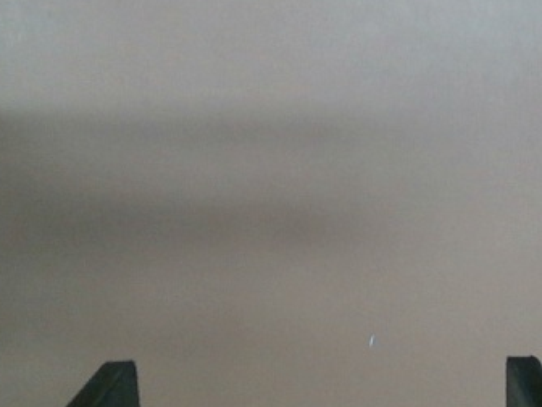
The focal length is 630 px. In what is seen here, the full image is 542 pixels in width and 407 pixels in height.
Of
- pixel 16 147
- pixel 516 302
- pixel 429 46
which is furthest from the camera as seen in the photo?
pixel 16 147

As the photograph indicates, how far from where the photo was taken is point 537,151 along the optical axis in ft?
1.836

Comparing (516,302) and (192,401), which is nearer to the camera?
(516,302)

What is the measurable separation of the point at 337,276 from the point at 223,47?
9.73 inches

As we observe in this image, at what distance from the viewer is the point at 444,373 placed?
0.631 m

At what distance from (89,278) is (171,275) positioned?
0.083 metres

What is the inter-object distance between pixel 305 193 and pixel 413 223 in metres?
0.109

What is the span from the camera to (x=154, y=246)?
0.646 meters

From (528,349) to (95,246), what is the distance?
17.43 inches

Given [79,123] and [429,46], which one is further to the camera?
[79,123]

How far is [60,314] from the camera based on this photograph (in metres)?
0.681

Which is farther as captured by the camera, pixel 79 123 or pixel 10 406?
pixel 10 406

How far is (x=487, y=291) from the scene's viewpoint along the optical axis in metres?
0.602

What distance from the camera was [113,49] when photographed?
0.603 m

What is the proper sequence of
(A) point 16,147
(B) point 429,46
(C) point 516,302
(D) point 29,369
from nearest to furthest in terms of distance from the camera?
(B) point 429,46 < (C) point 516,302 < (A) point 16,147 < (D) point 29,369

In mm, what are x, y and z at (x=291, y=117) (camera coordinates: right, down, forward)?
(20, -82, 591)

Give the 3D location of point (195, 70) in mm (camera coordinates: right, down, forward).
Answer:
(-69, -126, 595)

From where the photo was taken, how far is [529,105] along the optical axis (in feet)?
1.805

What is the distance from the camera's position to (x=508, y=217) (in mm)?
580

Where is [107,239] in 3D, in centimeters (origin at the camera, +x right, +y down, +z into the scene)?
(-15.8, 3.4, 65.2)

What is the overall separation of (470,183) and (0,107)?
1.496 feet

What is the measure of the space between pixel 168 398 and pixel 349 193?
28.7cm

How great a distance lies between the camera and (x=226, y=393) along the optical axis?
67.4 centimetres
